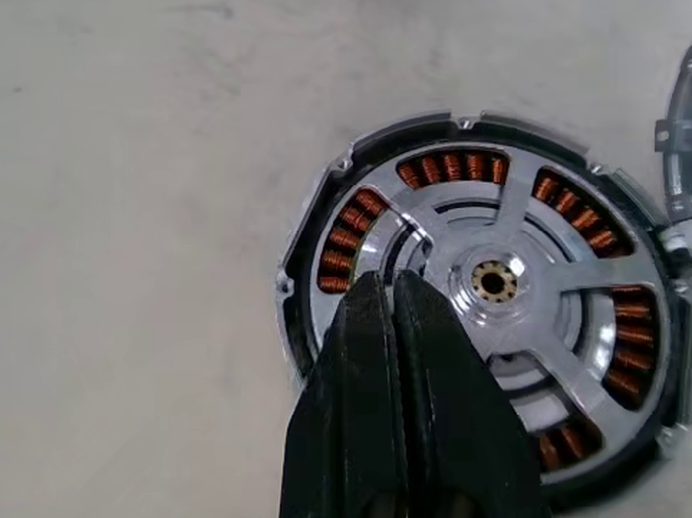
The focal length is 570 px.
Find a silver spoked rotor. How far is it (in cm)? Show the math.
Location: (507, 293)
Opposite edges: (338, 198), (662, 386)
Apparent size = sqrt((662 - 338)**2 + (386 - 198)**2) = 375 px
Physical size ~ 7.3 cm
Depth = focal length * physical size / apparent size = 570 * 7.3 / 375 = 11.1 cm
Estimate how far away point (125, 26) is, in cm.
16.1
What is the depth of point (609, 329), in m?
0.113
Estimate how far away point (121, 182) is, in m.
0.137
